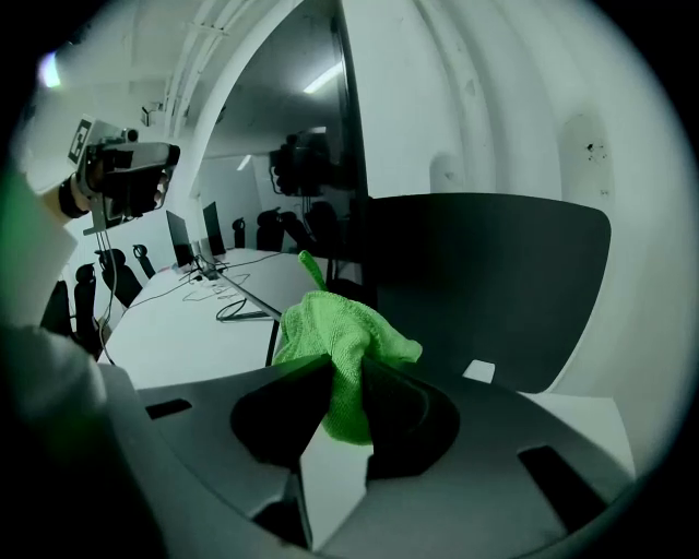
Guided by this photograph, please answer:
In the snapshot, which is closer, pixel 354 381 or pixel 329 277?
pixel 354 381

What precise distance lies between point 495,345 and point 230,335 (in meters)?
0.495

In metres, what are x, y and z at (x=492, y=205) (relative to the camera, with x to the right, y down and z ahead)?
(0.135, -0.066, 0.119)

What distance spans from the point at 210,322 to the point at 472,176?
2.149ft

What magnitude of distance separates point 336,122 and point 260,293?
23.7cm

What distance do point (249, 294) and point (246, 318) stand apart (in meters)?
0.175

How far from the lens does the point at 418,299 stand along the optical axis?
0.195 m

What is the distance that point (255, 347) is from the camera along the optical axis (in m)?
0.300

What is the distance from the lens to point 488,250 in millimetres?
134

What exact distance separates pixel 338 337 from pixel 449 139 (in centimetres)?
25.9

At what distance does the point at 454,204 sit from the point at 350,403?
0.194 m

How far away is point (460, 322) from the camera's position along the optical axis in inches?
6.69

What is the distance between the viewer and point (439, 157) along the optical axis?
0.167 m

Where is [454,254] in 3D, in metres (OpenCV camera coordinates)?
(0.112, -0.022, 0.156)

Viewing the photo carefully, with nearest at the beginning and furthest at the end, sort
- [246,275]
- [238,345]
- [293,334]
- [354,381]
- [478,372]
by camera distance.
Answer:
[354,381], [293,334], [478,372], [246,275], [238,345]

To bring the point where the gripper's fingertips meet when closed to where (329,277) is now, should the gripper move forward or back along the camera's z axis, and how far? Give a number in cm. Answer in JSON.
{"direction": "forward", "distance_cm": 2.9}

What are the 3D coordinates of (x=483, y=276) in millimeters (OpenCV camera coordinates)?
(139, 1, 143)

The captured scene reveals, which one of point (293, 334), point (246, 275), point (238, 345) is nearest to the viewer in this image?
point (293, 334)

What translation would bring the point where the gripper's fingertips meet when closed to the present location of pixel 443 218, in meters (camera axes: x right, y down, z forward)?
(0.105, -0.112, 0.045)

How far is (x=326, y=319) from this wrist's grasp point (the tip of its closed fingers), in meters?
0.025

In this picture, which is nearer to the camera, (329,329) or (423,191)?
(329,329)

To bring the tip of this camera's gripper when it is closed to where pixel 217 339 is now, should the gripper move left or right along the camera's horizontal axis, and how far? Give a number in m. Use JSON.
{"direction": "left", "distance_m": 0.304}

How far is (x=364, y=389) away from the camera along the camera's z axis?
0.094m

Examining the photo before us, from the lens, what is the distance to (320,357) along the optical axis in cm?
9.4

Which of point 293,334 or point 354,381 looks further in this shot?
point 293,334

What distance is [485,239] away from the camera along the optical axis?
0.133 meters

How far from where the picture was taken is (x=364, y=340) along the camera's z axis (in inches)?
4.10
